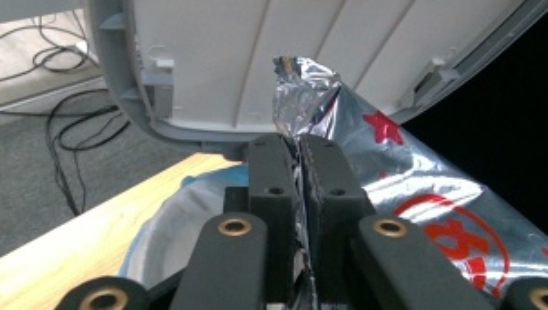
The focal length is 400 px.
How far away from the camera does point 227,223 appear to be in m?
0.077

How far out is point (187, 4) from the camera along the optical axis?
148 millimetres

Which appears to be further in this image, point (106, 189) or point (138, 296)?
point (106, 189)

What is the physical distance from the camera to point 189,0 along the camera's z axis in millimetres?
147

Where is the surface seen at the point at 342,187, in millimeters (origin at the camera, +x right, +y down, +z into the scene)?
(15, 7, 87)

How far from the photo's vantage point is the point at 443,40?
0.202 metres

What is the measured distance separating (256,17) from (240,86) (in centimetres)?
4.3

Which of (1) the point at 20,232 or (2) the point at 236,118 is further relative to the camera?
(1) the point at 20,232

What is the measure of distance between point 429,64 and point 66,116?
165.6 centimetres

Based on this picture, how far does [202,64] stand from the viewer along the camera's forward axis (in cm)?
17.7

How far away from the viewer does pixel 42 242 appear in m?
0.447

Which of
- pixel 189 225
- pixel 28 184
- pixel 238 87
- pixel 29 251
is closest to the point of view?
pixel 238 87

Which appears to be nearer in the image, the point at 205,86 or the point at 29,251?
the point at 205,86

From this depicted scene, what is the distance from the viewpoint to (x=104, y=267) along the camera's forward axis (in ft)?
1.428

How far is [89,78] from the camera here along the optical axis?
71.36 inches

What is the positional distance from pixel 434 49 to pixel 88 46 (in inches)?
84.40

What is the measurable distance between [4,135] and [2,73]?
457mm

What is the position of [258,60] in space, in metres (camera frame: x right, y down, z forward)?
(-0.007, -0.043, 0.184)

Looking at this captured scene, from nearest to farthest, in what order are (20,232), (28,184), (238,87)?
(238,87), (20,232), (28,184)

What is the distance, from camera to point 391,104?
0.813 feet

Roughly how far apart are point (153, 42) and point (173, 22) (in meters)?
0.012

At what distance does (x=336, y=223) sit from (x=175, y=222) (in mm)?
145

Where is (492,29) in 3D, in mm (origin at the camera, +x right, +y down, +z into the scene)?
(107, -61, 197)
